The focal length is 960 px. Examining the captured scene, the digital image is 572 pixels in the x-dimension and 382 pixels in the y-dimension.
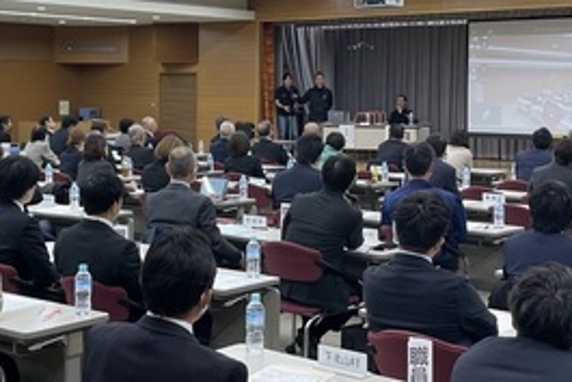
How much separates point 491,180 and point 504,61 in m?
4.76

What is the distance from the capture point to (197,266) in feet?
9.05

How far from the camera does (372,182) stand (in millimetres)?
10965

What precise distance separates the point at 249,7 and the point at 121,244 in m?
14.9

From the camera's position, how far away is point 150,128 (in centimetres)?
1438

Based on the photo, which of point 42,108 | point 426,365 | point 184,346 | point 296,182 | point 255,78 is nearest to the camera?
point 184,346

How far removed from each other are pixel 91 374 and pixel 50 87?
2150 centimetres

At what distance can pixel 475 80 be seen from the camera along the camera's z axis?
1758cm

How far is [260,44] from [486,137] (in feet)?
16.0

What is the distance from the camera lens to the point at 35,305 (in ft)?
14.9

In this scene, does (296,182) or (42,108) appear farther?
(42,108)

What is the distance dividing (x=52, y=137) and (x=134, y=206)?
13.8 feet

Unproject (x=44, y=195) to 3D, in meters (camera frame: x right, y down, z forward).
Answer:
(-2.56, 0.05, 10.10)

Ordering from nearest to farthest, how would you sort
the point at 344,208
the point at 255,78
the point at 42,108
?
the point at 344,208 → the point at 255,78 → the point at 42,108

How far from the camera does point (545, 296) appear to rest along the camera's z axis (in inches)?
94.3

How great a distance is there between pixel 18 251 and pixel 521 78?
13.1 metres

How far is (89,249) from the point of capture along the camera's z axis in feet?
16.3

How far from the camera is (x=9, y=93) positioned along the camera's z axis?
73.7 feet

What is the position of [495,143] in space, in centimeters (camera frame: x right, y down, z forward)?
(398, -92, 1865)

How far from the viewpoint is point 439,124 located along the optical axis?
66.5 feet

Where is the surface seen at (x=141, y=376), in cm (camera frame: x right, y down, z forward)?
(-39, 50, 264)

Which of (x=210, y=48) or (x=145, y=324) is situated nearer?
(x=145, y=324)

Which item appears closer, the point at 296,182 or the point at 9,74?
the point at 296,182
